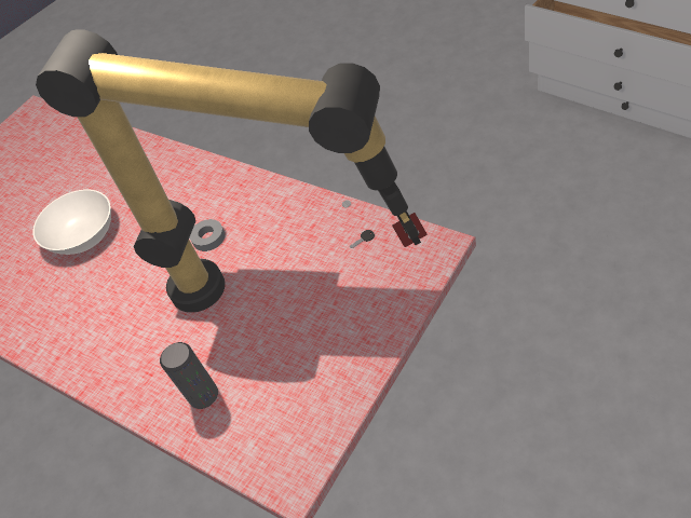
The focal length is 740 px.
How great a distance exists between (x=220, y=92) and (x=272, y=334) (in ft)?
1.630

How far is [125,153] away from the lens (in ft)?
3.627

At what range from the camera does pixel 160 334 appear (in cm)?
136.8

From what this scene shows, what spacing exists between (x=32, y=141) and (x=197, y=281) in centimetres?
73.7

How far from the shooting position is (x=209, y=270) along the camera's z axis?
1.394 metres

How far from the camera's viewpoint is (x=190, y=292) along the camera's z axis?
4.490 feet

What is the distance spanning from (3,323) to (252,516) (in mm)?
933

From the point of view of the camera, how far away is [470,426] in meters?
2.098

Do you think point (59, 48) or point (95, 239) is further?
point (95, 239)

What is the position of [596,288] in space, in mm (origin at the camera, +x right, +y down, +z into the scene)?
(784, 93, 2299)

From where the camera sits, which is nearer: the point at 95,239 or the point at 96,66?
the point at 96,66

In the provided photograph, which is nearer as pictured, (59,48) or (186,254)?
(59,48)

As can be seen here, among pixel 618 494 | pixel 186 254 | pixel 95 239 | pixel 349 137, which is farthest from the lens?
pixel 618 494

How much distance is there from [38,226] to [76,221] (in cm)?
7.8

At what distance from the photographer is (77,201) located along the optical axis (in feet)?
5.198

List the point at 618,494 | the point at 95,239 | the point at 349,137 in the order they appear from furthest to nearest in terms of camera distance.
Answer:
the point at 618,494 → the point at 95,239 → the point at 349,137

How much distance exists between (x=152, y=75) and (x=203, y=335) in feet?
1.734

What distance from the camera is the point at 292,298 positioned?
53.57 inches

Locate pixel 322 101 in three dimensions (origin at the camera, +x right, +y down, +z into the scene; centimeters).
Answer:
(-2.9, -19.9, 94.0)

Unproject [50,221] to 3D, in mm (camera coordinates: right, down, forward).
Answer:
(-616, -78, 1566)

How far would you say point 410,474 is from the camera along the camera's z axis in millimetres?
2046

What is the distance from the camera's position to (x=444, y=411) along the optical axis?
214.2cm

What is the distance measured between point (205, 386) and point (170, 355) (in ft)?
0.291
